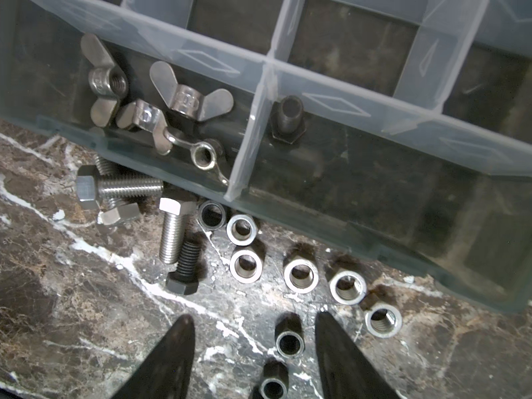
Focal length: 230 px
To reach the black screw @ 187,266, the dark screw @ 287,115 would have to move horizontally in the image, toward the left.
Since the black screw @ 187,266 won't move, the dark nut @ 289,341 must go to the left in the image to meet it.
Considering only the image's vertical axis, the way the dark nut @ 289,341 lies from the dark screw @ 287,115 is down.
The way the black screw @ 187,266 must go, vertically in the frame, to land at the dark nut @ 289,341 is down.
